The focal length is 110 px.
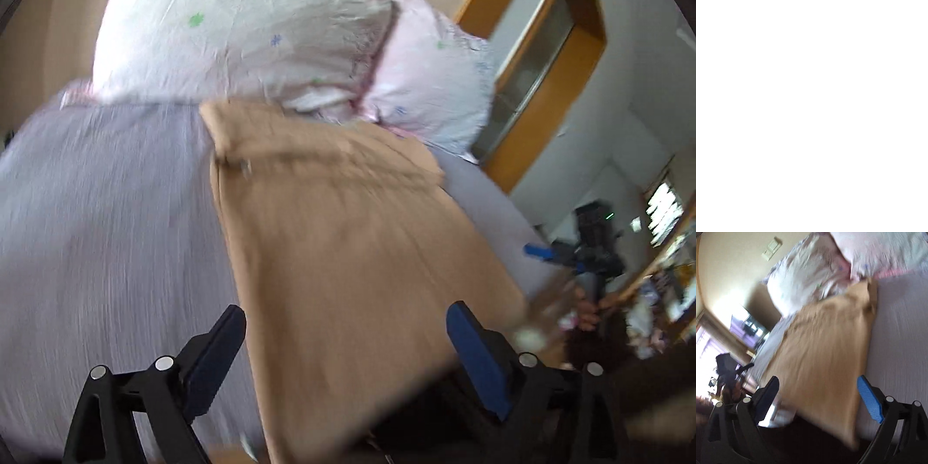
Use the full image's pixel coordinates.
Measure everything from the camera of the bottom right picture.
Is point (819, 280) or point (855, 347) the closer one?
point (855, 347)

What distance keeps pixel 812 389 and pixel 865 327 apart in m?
0.16

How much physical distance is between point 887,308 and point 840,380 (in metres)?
0.19

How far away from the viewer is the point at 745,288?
86.8 cm

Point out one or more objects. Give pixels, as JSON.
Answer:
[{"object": "bright window", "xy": [696, 360]}, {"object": "screen", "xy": [749, 328]}]

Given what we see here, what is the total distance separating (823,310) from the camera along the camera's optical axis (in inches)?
15.59

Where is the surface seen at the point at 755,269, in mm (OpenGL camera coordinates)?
(-479, 649, -652)

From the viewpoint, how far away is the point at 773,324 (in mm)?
1229

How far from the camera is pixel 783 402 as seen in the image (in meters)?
0.23

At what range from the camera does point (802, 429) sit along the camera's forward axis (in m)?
0.15

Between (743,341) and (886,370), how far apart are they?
3.34 m

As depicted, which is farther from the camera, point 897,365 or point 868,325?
point 868,325

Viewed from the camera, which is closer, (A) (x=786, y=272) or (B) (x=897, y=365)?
(B) (x=897, y=365)

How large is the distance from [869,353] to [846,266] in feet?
1.40

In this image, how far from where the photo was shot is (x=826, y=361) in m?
0.23

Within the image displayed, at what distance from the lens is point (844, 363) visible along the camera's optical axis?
0.19 meters

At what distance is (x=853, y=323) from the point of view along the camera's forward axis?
9.42 inches

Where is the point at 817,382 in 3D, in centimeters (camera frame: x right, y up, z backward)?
(1.0, -6.6, -20.5)
